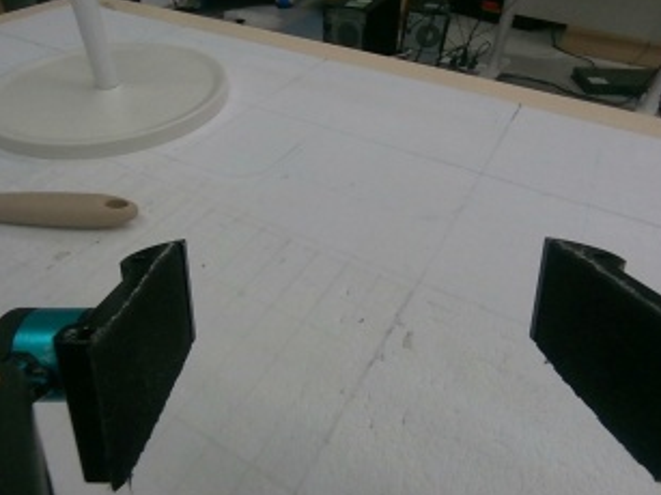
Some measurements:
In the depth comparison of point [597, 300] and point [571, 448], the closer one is point [597, 300].
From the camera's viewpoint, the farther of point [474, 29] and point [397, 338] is point [474, 29].
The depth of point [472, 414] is 8.0 in.
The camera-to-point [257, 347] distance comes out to 8.8 in.
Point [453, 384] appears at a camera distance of 8.4 in.
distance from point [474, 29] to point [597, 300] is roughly 107.0 in
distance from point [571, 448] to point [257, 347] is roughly 5.6 in
